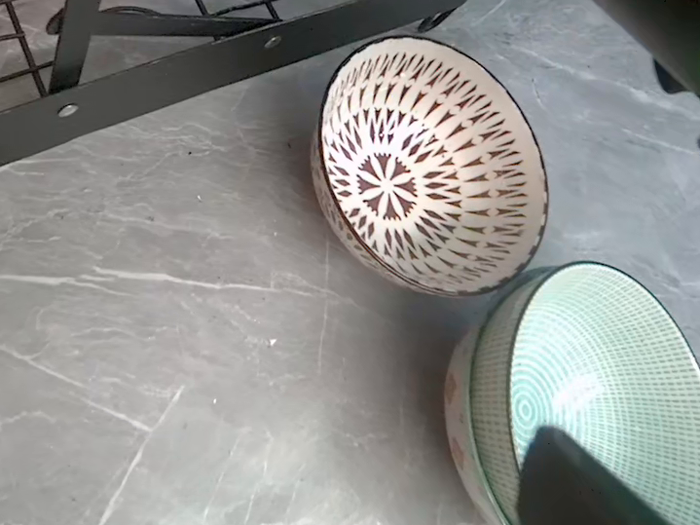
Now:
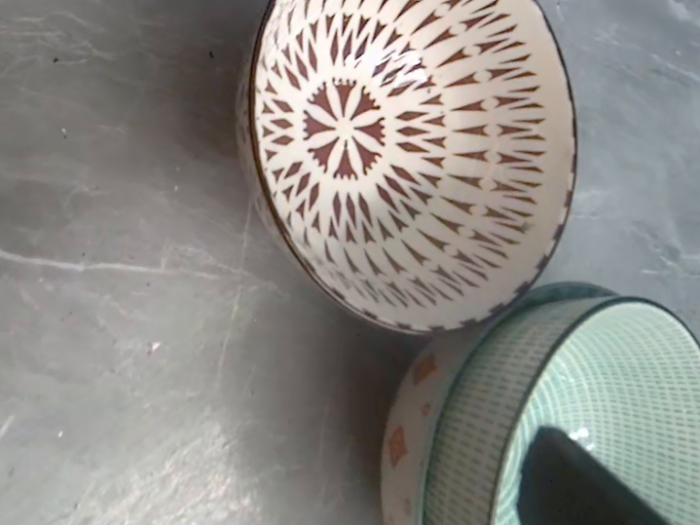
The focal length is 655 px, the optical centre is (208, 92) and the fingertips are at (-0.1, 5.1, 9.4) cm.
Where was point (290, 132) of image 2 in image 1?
[349, 189]
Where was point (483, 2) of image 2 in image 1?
[466, 89]
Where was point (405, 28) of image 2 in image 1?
[419, 114]
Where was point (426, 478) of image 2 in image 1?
[473, 436]
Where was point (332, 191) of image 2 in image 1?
[383, 228]
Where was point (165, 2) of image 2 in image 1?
[256, 113]
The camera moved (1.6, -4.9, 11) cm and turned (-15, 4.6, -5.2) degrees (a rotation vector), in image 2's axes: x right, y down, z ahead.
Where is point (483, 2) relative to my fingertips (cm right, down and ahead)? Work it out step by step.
Same point in image 1: (466, 89)
Lens distortion: small, but non-square pixels can throw off triangulation
Estimated depth ≈ 21.8 cm
Right of the camera ≈ 9.2 cm
Down from the camera ≈ -2.8 cm
Offset = (right, down, depth) - fingertips = (9.2, -2.8, 21.8) - (-0.1, 5.1, 9.4) = (9.3, -7.9, 12.4) cm
Would closing now pinch that exact spot? no
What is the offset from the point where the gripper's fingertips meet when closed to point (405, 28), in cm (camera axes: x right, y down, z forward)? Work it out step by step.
Same point in image 1: (419, 114)
Lens distortion: small, but non-square pixels can throw off triangulation
Estimated depth ≈ 23.4 cm
Right of the camera ≈ 7.1 cm
Down from the camera ≈ -2.1 cm
Offset = (right, down, depth) - fingertips = (7.1, -2.1, 23.4) - (-0.1, 5.1, 9.4) = (7.2, -7.2, 14.0) cm
Would closing now pinch that exact spot? no
